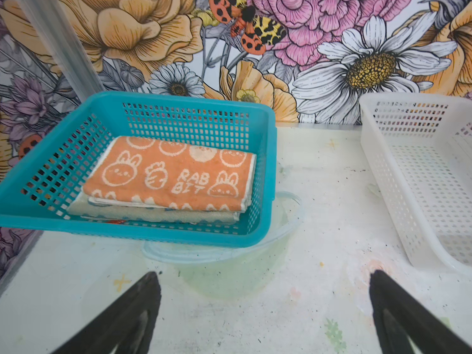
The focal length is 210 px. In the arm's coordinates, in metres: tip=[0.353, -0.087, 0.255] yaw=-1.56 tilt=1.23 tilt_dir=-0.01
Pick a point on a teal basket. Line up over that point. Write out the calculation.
Teal basket: at (27, 202)
Spot straight below the gripper: (253, 348)
Offset right in the image: about -0.313 m
Offset up in the image: about 0.138 m
Image right, in the arm's axes = (cos(yaw), sin(yaw)) = (cos(-1.56), sin(-1.56)) = (0.011, -1.000)
Image up, in the arm's axes = (-sin(yaw), cos(yaw)) = (1.000, 0.011)
Move = offset right * image right + offset up * image up = -0.313 * (0.011, -1.000) + 0.138 * (1.000, 0.011) = (0.135, 0.315) m
New position = tip + move = (0.353, -0.087) + (0.135, 0.315) = (0.488, 0.228) m
Distance to move = sqrt(0.135^2 + 0.315^2) = 0.343 m
Already lined up (within 0.02 m)? 0.343 >= 0.02, so no
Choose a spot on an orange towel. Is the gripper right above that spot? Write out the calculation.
Orange towel: at (148, 172)
Spot straight below the gripper: (253, 348)
Offset right in the image: about -0.188 m
Offset up in the image: about 0.215 m
Image right, in the arm's axes = (cos(yaw), sin(yaw)) = (cos(-1.56), sin(-1.56)) = (0.011, -1.000)
Image up, in the arm's axes = (-sin(yaw), cos(yaw)) = (1.000, 0.011)
Move = offset right * image right + offset up * image up = -0.188 * (0.011, -1.000) + 0.215 * (1.000, 0.011) = (0.213, 0.190) m
New position = tip + move = (0.353, -0.087) + (0.213, 0.190) = (0.566, 0.103) m
Distance to move = sqrt(0.213^2 + 0.190^2) = 0.285 m
Lined up (within 0.02 m)? 0.285 >= 0.02, so no
